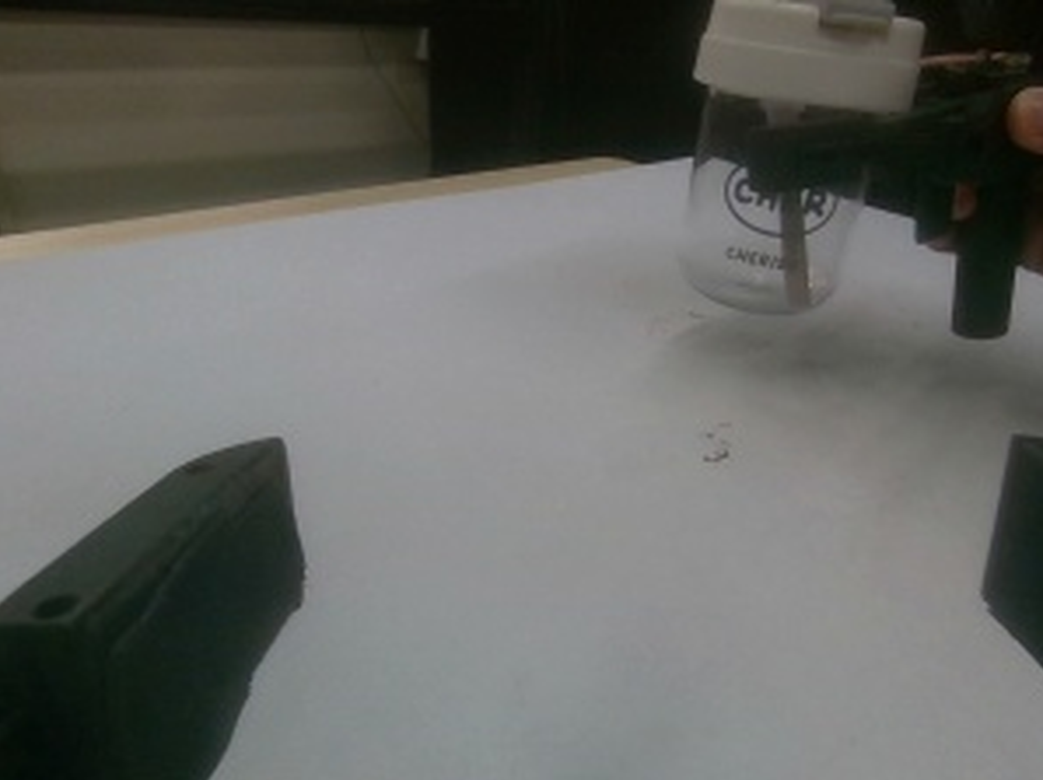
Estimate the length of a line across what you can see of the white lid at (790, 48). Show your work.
True span ≈ 7.5 cm
Edge pixels: (703, 39), (915, 63)
Span in pixels = sqrt((915 - 703)^2 + (63 - 39)^2) = 213 px
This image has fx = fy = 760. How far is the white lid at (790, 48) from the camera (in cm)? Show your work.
Distance from the camera = focal length * true span / span in pixels = 760 * 7.5 / 213 = 26.8 cm
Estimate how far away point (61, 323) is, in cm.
30.8
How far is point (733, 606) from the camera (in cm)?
20.7
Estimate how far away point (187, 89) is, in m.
1.428
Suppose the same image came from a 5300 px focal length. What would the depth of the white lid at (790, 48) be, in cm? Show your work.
Distance from the camera = focal length * true span / span in pixels = 5300 * 7.5 / 213 = 186.6 cm
